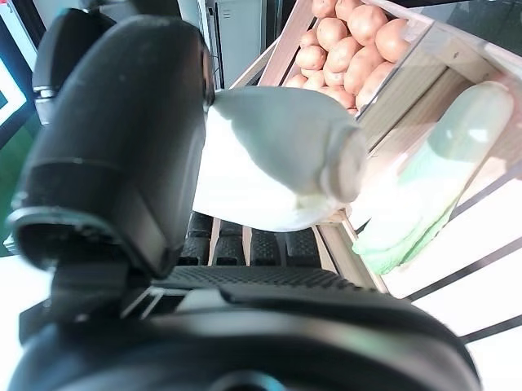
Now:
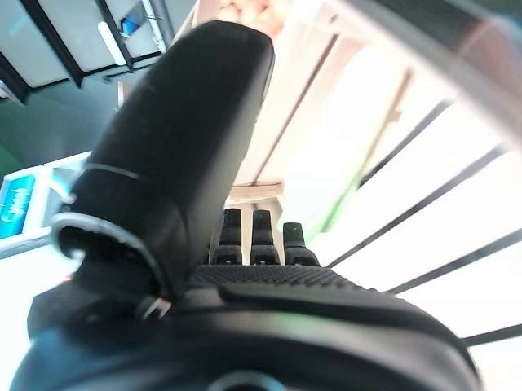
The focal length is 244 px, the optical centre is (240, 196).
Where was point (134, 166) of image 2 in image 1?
on the gripper
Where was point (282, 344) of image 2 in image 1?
on the gripper
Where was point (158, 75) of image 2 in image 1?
on the gripper
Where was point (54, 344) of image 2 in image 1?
on the gripper
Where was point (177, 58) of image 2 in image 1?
on the gripper
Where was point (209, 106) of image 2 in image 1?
moved
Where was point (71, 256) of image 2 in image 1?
on the gripper
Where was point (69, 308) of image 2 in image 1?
on the gripper
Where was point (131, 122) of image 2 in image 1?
on the gripper
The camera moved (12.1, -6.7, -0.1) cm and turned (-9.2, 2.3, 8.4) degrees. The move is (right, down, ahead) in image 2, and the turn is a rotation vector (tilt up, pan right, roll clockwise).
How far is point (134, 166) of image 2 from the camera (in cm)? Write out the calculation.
In image 1: it moves with the camera, so can't triangulate
Estimated depth ≈ 5.2 cm
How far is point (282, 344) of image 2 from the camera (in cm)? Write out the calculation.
In image 1: it moves with the camera, so can't triangulate
Estimated depth ≈ 4.8 cm
